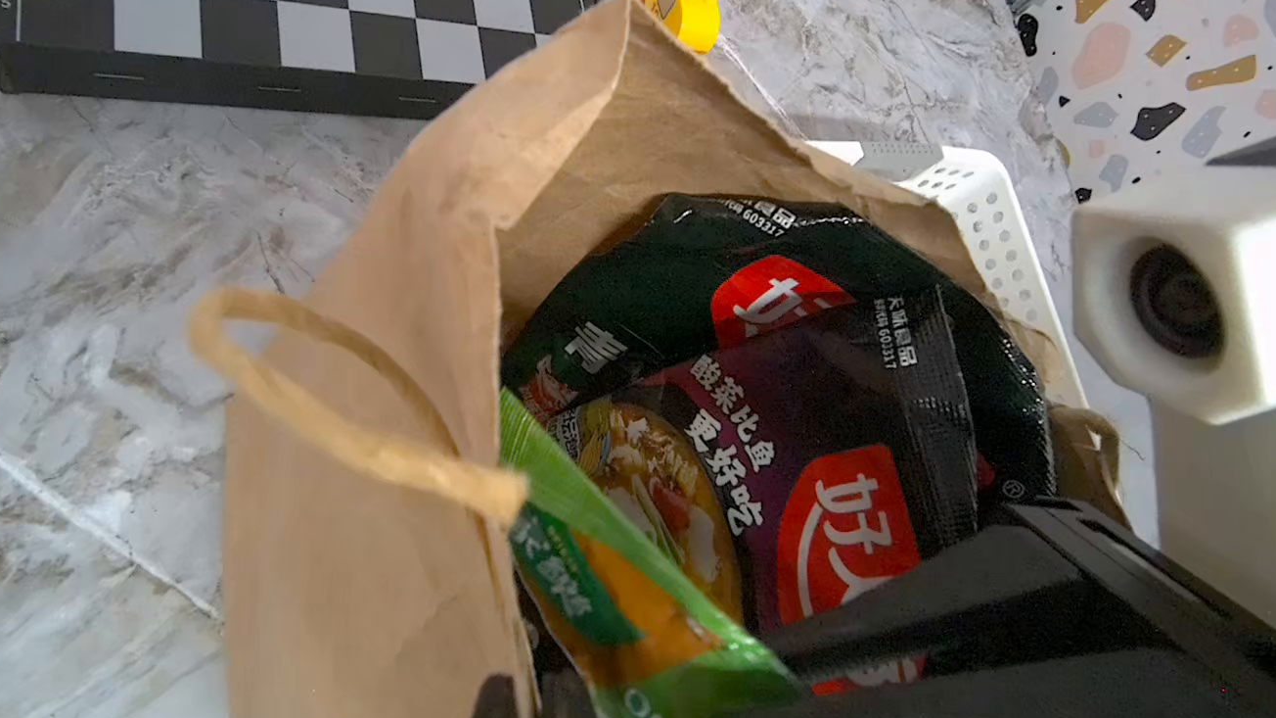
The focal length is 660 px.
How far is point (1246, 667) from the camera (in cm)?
10.5
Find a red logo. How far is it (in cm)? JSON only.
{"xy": [776, 291], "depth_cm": 20.6}
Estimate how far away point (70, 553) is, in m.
0.302
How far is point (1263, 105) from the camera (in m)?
0.602
